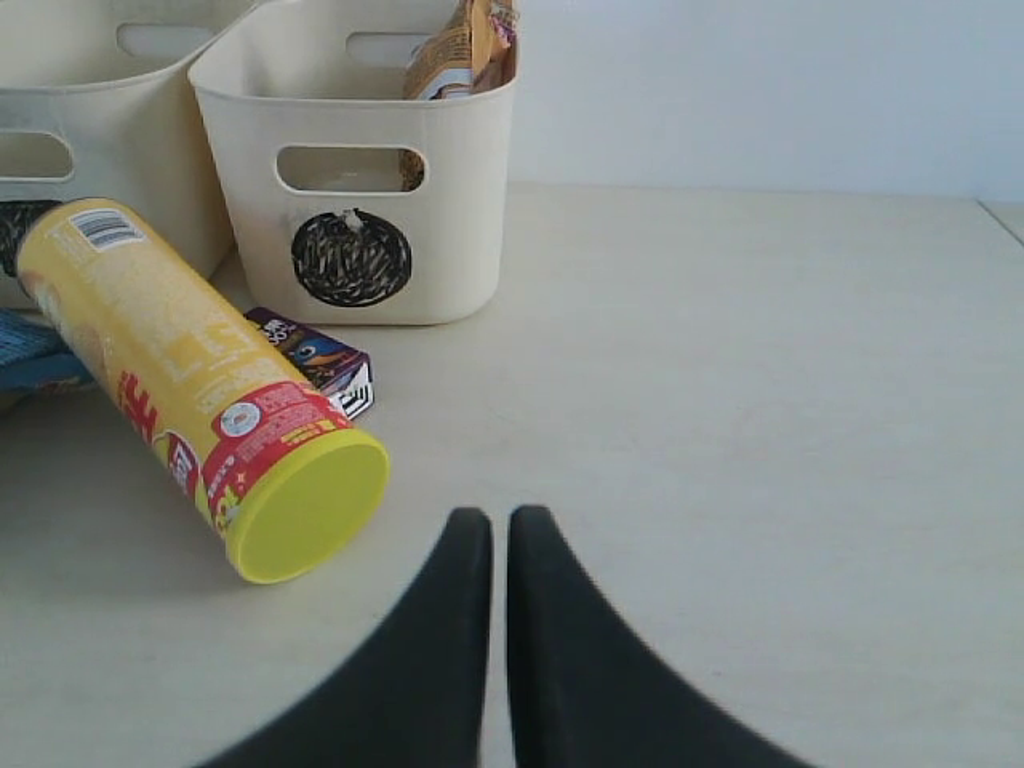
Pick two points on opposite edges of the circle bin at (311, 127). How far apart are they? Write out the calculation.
True span ≈ 15.7 cm
Opposite edges: (216, 162), (506, 162)
Apparent span = 506 - 216 = 290 px
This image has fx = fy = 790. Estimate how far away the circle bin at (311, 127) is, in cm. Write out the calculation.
Depth = focal length * true span / apparent span = 790 * 15.7 / 290 = 42.8 cm
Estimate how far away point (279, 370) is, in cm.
33.6
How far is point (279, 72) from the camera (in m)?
0.58
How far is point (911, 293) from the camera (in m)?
0.53
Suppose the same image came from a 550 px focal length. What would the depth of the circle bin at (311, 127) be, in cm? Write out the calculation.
Depth = focal length * true span / apparent span = 550 * 15.7 / 290 = 29.8 cm
